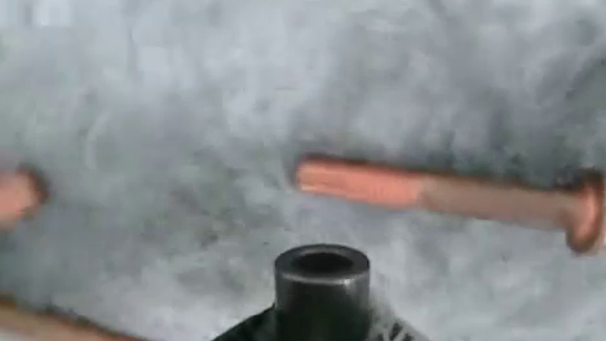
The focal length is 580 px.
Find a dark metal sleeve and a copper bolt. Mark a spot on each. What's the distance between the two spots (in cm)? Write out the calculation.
Dark metal sleeve: at (323, 310), depth ≈ 11.2 cm
Copper bolt: at (593, 209), depth ≈ 12.8 cm
Offset across the image ≈ 6.2 cm
Depth offset = 12.8 − 11.2 = 1.6 cm
Straight-line distance = √(offset across the image² + depth offset²) = √(6.2² + 1.6²) = 6.4 cm
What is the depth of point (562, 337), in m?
0.162
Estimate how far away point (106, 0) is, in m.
0.119
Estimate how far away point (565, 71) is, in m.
0.124
